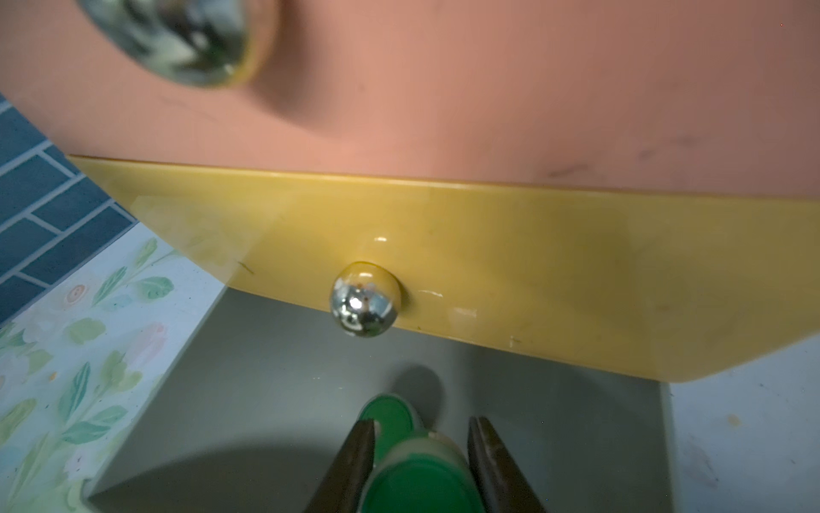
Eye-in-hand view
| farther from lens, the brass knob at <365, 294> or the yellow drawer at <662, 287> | The brass knob. |
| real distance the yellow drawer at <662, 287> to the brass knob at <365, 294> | 7.2 cm. |
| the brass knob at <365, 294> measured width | 2.2 cm. |
